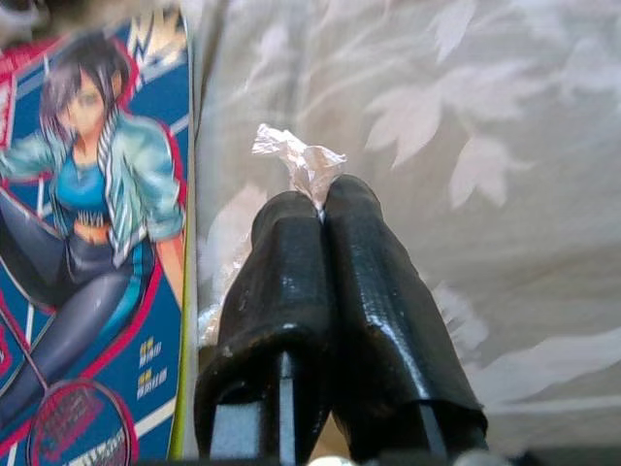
<question>Compute the depth of the surface at column 615, row 198 in camera coordinates. Report lengths in cm. Tell me briefly.</question>
<answer>The surface at column 615, row 198 lies at roughly 14.1 cm from the camera.</answer>
<question>what depth is the surface at column 539, row 223 at
Report lengths in cm. Tell me briefly.</question>
<answer>Measured from the camera, the surface at column 539, row 223 is 14.4 cm away.</answer>
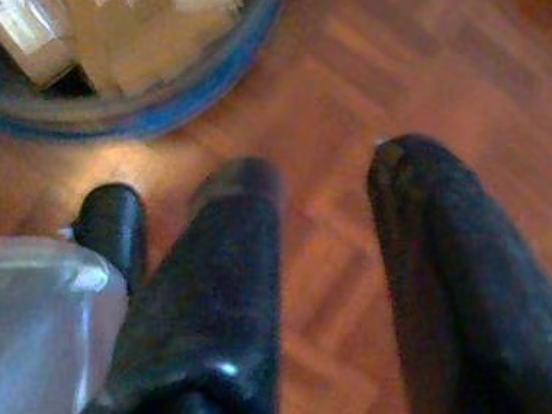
<question>Compute the depth of the surface at column 80, row 170 in camera coordinates. Report lengths in cm. Tell me briefly.</question>
<answer>The surface at column 80, row 170 lies at roughly 64.6 cm from the camera.</answer>
<question>what depth is the surface at column 310, row 2 at
Report lengths in cm. Tell me briefly.</question>
<answer>Measured from the camera, the surface at column 310, row 2 is 66.0 cm away.</answer>
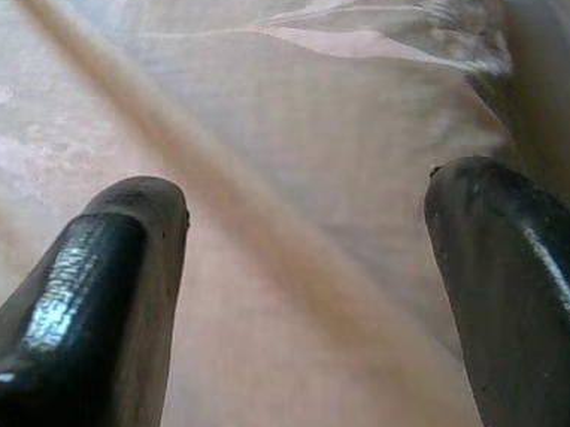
<question>Compute the depth of the surface at column 157, row 11 in camera coordinates. Report lengths in cm. Tell me briefly.</question>
<answer>The surface at column 157, row 11 lies at roughly 30.9 cm from the camera.</answer>
<question>what depth is the surface at column 242, row 33 at
Report lengths in cm. Tell me briefly.</question>
<answer>Measured from the camera, the surface at column 242, row 33 is 28.5 cm away.</answer>
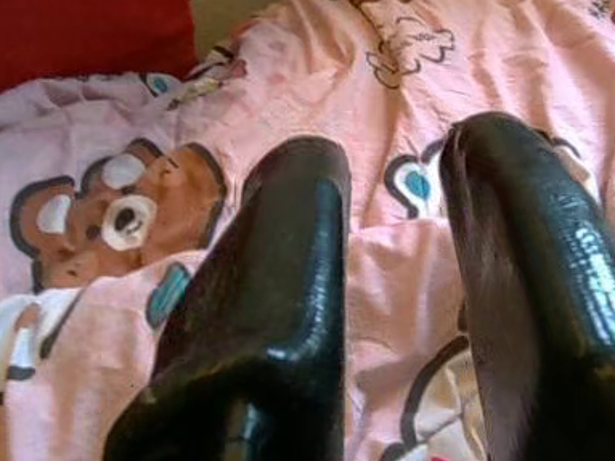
<question>Compute the depth of the surface at column 129, row 69 in camera coordinates. Report lengths in cm. Tell me briefly.</question>
<answer>The surface at column 129, row 69 lies at roughly 80.4 cm from the camera.</answer>
<question>what depth is the surface at column 69, row 161 at
Report lengths in cm. Tell me briefly.</question>
<answer>Measured from the camera, the surface at column 69, row 161 is 63.2 cm away.</answer>
